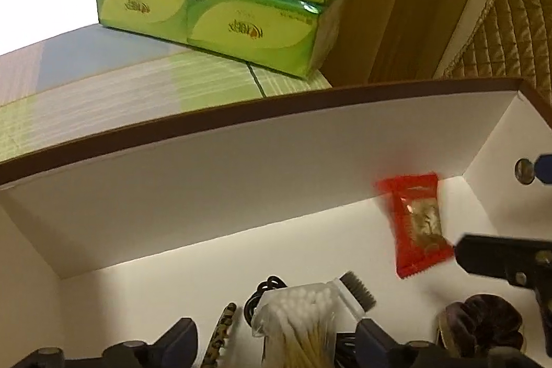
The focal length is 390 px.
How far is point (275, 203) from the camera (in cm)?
24.9
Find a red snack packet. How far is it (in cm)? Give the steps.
Location: (412, 196)
Endpoints: (405, 176), (427, 268)
Apparent size = √((427 - 405)² + (268 - 176)²) = 95 px
Real size ≈ 6.7 cm
Distance = focal length × real size / apparent size = 390 × 6.7 / 95 = 27.5 cm
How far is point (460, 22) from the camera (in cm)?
65.8
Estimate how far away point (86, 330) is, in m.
0.22
